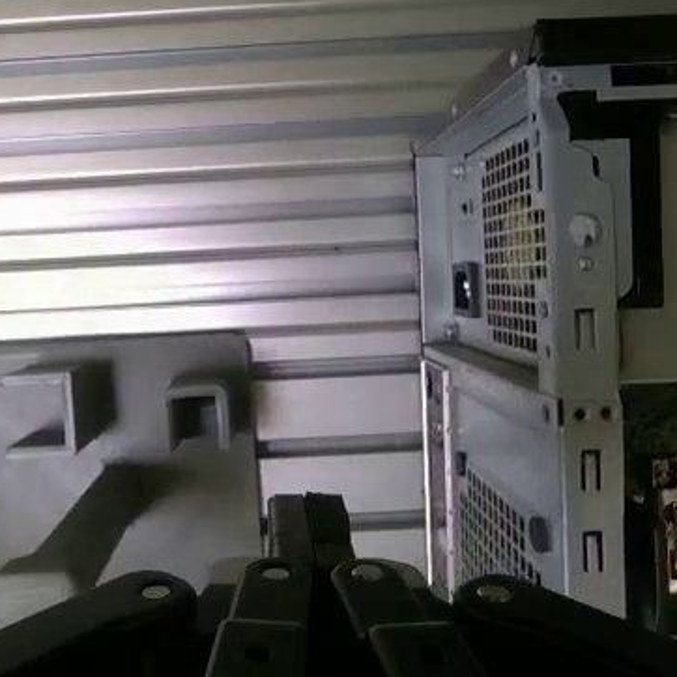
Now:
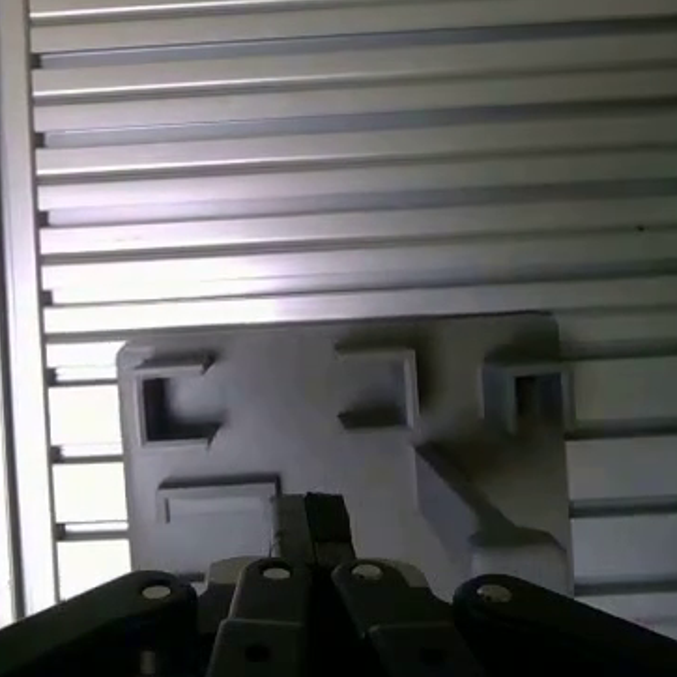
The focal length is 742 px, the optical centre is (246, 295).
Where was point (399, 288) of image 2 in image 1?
[94, 308]
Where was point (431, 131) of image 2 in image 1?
[124, 152]
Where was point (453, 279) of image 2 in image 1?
[147, 299]
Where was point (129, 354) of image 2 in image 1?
out of view
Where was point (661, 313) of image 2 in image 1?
[353, 333]
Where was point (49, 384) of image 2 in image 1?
out of view
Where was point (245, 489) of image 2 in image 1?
out of view
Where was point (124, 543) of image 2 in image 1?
out of view
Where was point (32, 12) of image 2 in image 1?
out of view
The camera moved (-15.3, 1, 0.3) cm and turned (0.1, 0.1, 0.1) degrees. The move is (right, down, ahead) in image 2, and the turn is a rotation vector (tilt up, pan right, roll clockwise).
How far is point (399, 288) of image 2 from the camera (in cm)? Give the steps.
Match in image 1: (94, 308)
Lens distortion: small
With the camera's turn undone = (94, 308) rotated by (-0.1, -0.1, -0.1) degrees = (93, 310)
Parallax in x = 93 − 399 = -306 px
Pixels from centre = 93 − 246 = -153 px
Depth = (focal length × move right − pixels from centre × move ahead) / parallax = (742 × (-15.3) − (-153) × 0.3) / (-306) = (-11352.6 − (-45.9)) / (-306) = -11306.7 / (-306) = 37.0 cm
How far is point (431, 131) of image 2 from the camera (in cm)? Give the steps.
Match in image 1: (124, 152)
Lens distortion: small
With the camera's turn undone = (124, 152) rotated by (-0.1, -0.1, -0.1) degrees = (122, 154)
Parallax in x = 122 − 431 = -309 px
Pixels from centre = 122 − 246 = -124 px
Depth = (focal length × move right − pixels from centre × move ahead) / parallax = (742 × (-15.3) − (-124) × 0.3) / (-309) = (-11352.6 − (-37.2)) / (-309) = -11315.4 / (-309) = 36.6 cm
